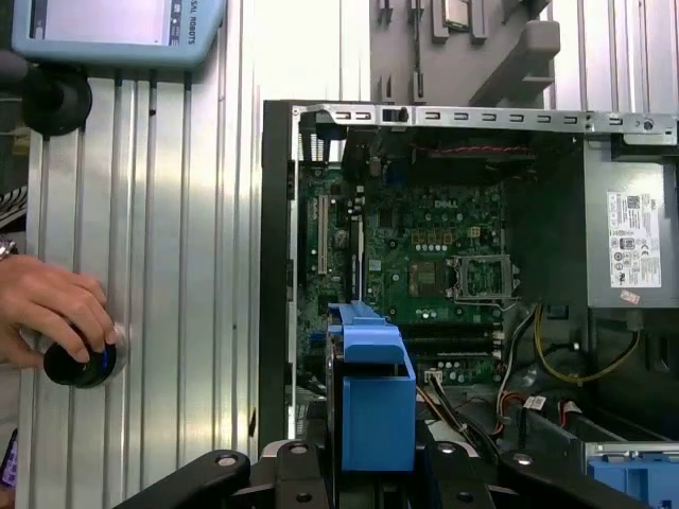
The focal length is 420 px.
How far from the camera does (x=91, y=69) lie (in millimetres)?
488

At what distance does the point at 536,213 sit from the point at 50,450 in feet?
1.89

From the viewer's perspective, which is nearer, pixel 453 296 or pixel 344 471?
pixel 344 471

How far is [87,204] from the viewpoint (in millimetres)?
479

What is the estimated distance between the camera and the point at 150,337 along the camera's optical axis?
47.3 cm

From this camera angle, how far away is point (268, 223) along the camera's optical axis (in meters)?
0.31

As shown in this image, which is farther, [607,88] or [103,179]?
[607,88]

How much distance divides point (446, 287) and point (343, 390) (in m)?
0.37

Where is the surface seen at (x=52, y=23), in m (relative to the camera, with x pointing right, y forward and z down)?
(-0.315, 0.461, -0.261)

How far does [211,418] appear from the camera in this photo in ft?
1.54

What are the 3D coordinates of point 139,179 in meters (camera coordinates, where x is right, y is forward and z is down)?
(-0.228, 0.483, -0.092)

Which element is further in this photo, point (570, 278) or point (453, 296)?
point (453, 296)

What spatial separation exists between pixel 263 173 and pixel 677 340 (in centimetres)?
35.3

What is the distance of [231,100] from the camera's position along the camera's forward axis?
0.49 metres

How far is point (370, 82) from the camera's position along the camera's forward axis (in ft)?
1.62

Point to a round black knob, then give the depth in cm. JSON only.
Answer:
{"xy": [74, 364], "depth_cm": 41.8}

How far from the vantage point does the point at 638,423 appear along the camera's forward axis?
1.315ft

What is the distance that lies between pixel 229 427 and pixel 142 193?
285mm
